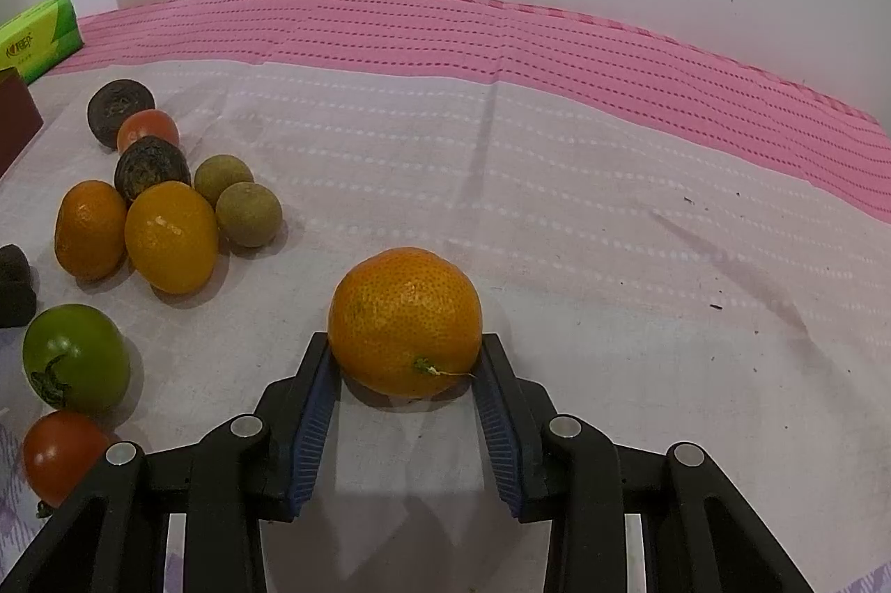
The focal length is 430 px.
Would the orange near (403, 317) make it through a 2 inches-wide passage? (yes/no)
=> Yes
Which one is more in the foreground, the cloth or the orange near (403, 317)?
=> The orange
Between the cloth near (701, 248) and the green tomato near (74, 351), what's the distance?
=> About 9 inches
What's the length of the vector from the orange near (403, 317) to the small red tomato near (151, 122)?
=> About 6 inches
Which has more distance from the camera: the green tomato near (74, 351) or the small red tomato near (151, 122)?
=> The small red tomato
